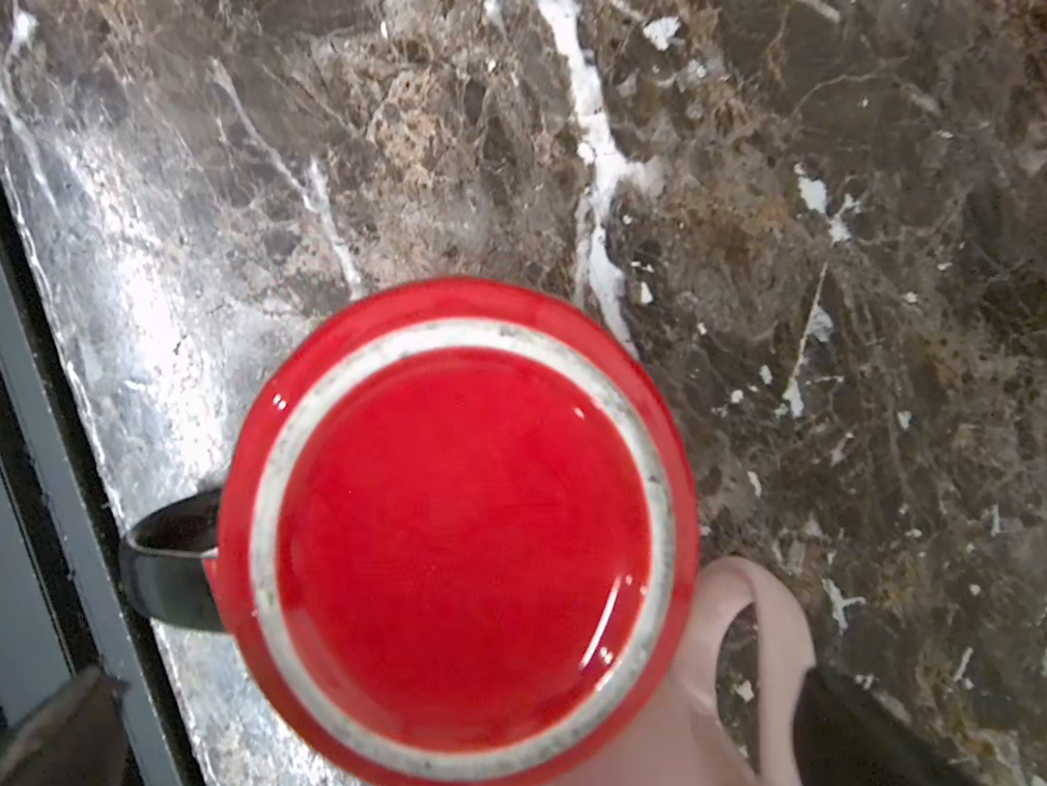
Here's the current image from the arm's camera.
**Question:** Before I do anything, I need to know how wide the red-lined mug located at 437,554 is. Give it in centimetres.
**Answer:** about 7.9 centimetres

